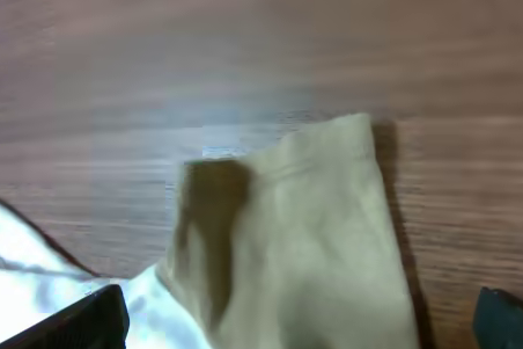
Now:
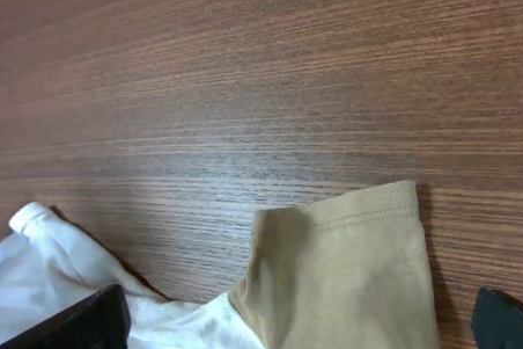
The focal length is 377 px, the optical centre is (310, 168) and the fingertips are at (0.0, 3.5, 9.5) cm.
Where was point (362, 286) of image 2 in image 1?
[310, 249]
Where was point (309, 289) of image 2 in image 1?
[250, 256]
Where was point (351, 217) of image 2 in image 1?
[294, 165]
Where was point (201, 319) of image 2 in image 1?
[128, 296]
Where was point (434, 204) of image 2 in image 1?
[398, 141]
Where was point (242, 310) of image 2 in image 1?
[171, 284]
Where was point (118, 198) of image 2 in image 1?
[41, 164]
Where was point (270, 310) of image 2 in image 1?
[203, 283]
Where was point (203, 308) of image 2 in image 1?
[128, 284]
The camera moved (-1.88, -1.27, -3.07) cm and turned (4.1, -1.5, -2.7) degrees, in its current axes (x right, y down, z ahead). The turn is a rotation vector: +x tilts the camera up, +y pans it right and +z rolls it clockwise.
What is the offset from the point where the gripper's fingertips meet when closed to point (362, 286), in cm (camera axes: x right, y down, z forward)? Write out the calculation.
Same point in image 1: (310, 249)
Lens distortion: small
Corrected for the turn = (310, 249) rotated by (-4.1, 1.5, 2.7) degrees = (315, 278)
Parallax in x = 315 - 362 = -47 px
Pixels from centre = 315 - 310 = 5 px
Depth = (focal length × move right - pixels from centre × move ahead) / parallax = (377 × (-1.88) - 5 × (-3.07)) / (-47) = (-708.76 - (-15.35)) / (-47) = -693.41 / (-47) = 14.8 cm
Right of the camera = (x - centre x) × depth / focal length = (362 - 310) × 14.8 / 377 = 2.0 cm
Down from the camera = (y - centre y) × depth / focal length = (286 - 168) × 14.8 / 377 = 4.6 cm
From the fingertips = (right, down, depth) - fingertips = (2.0, 4.6, 14.8) - (0.0, 3.5, 9.5) = (2.0, 1.1, 5.3) cm
Between the fingers? no
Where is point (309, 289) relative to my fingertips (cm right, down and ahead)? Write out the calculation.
Same point in image 1: (250, 256)
Lens distortion: small
Corrected for the turn = (250, 256) rotated by (-4.1, 1.5, 2.7) degrees = (254, 282)
Parallax in x = 254 - 309 = -55 px
Pixels from centre = 254 - 310 = -56 px
Depth = (focal length × move right - pixels from centre × move ahead) / parallax = (377 × (-1.88) - (-56) × (-3.07)) / (-55) = (-708.76 - 171.92) / (-55) = -880.68 / (-55) = 16.0 cm
Right of the camera = (x - centre x) × depth / focal length = (309 - 310) × 16.0 / 377 = 0.0 cm
Down from the camera = (y - centre y) × depth / focal length = (289 - 168) × 16.0 / 377 = 5.1 cm
From the fingertips = (right, down, depth) - fingertips = (0.0, 5.1, 16.0) - (0.0, 3.5, 9.5) = (0.0, 1.6, 6.5) cm
Between the fingers? no
